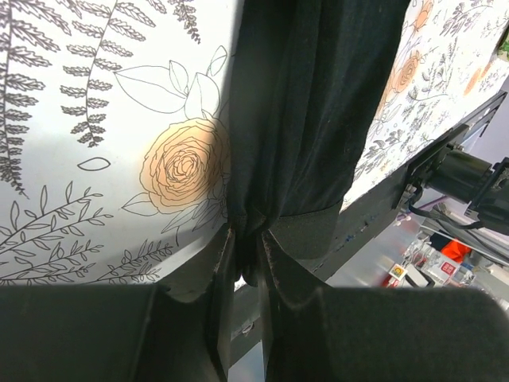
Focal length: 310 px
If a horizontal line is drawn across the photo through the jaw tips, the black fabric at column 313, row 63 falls above it.
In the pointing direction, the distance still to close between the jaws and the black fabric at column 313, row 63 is 0.027 m.
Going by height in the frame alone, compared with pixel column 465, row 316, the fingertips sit higher.
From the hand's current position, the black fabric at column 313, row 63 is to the right.
